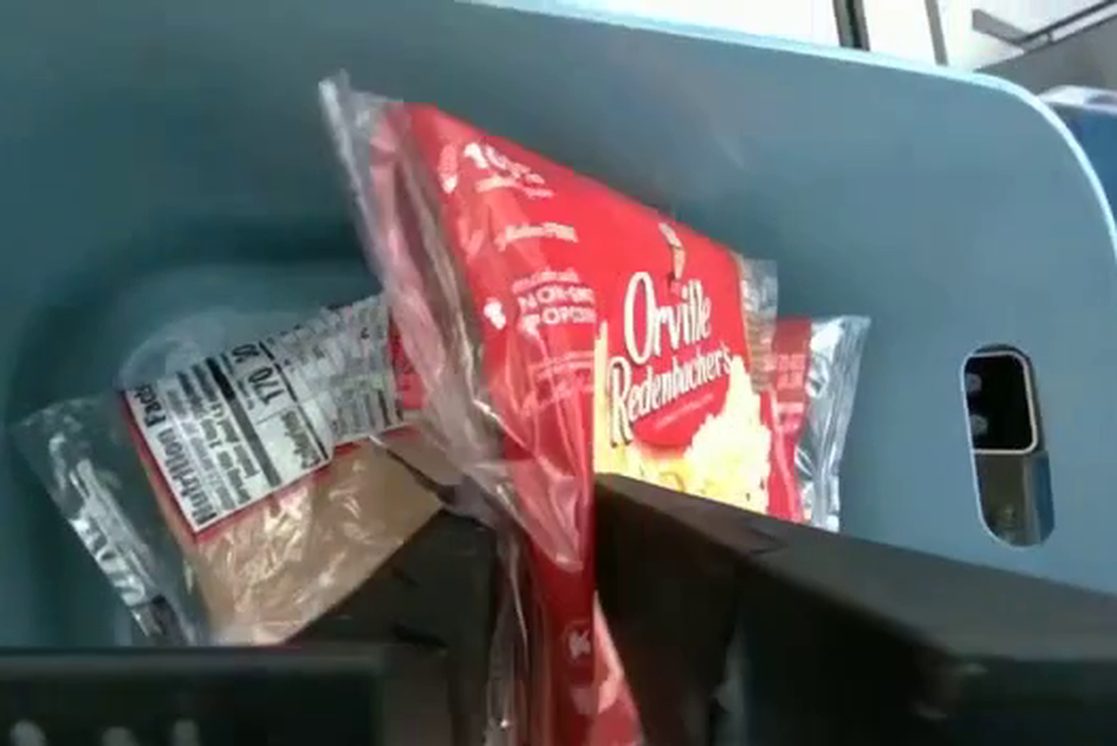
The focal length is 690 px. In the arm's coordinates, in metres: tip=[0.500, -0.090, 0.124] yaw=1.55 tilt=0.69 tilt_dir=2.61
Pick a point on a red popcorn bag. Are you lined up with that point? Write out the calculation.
Red popcorn bag: pixel (644, 364)
Going straight down, the gripper lands at: (540, 510)
Error right in the image ≈ 0.016 m
Error up in the image ≈ 0.024 m
Image right, in the arm's axes = (cos(yaw), sin(yaw)) = (cos(1.55), sin(1.55)) = (0.021, 1.000)
Image up, in the arm's axes = (-sin(yaw), cos(yaw)) = (-1.000, 0.021)
Move = error right · image right + error up · image up = 0.016 · (0.021, 1.000) + 0.024 · (-1.000, 0.021) = (-0.024, 0.017) m
Target = tip + move = (0.500, -0.090) + (-0.024, 0.017) = (0.476, -0.073) m
Length of the move = √((-0.024)² + 0.017²) = 0.029 m
Lined up (within 0.02 m)? 0.029 ≥ 0.02, so no
